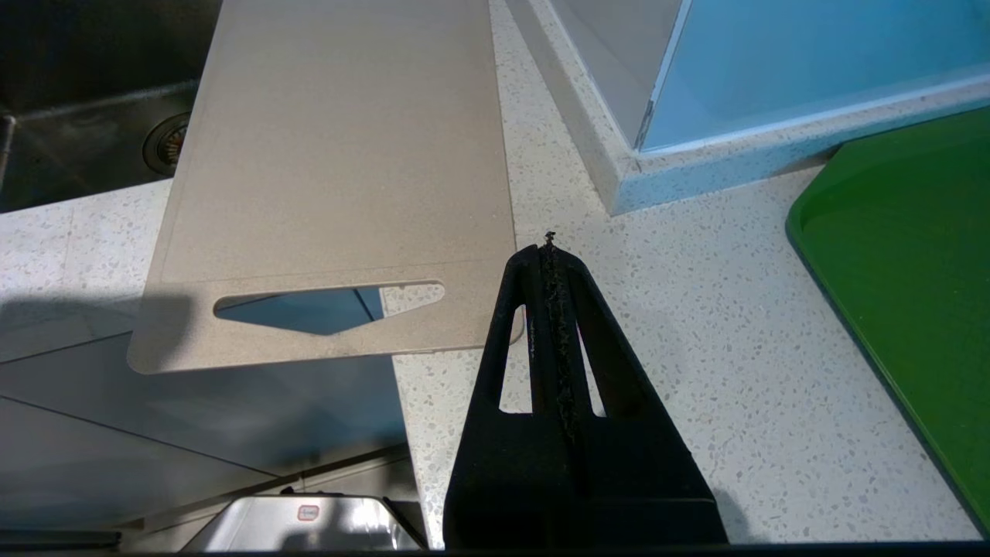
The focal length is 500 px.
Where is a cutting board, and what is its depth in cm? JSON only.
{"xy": [342, 182], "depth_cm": 38.5}
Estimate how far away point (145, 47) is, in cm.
67.4
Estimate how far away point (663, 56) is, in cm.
26.6
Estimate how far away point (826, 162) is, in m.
0.375
